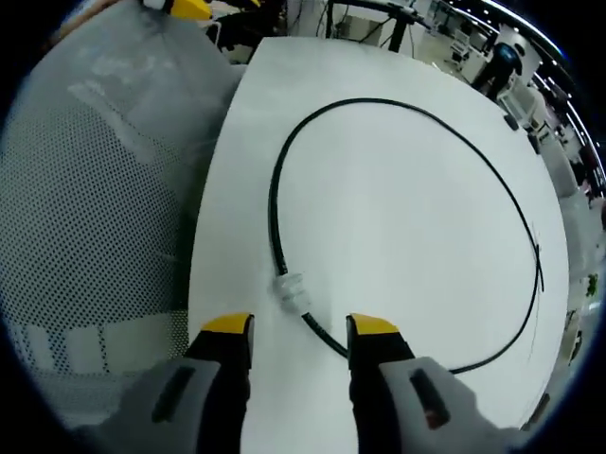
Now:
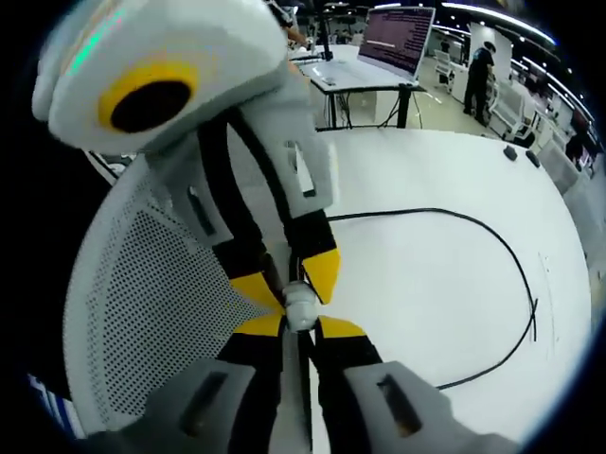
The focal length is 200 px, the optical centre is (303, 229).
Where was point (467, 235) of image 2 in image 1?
[451, 150]
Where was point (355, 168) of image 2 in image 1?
[320, 60]
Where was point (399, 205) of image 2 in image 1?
[363, 94]
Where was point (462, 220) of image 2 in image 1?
[446, 135]
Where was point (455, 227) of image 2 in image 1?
[436, 137]
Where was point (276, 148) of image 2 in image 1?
moved
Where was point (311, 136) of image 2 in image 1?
moved
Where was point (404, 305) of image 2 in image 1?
[346, 196]
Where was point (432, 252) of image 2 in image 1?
[399, 146]
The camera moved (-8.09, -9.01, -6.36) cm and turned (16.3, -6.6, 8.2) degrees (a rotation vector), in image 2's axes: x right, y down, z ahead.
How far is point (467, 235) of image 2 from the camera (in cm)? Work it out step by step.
Match in image 1: (451, 150)
Lens distortion: too large to triangulate
Estimated depth ≈ 27.2 cm
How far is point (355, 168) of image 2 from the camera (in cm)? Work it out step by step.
Match in image 1: (320, 60)
Lens distortion: too large to triangulate
Estimated depth ≈ 38.5 cm
